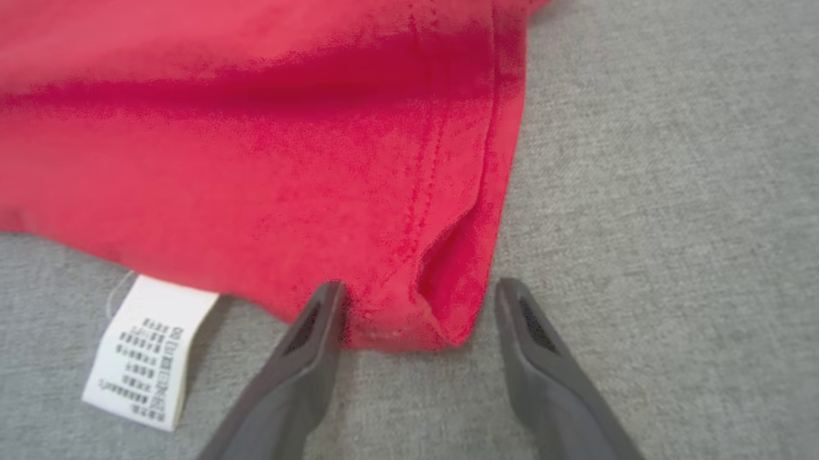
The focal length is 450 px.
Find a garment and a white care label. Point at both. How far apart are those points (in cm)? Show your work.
Garment: at (204, 94), depth ≈ 13.7 cm
White care label: at (135, 387), depth ≈ 10.6 cm
Gap across the image ≈ 8.4 cm
Depth gap = 13.7 − 10.6 = 3.1 cm
Distance = √(gap across the image² + depth gap²) = √(8.4² + 3.1²) = 9.0 cm
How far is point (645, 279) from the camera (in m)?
0.100
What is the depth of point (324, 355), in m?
0.089
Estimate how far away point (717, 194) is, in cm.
10.5
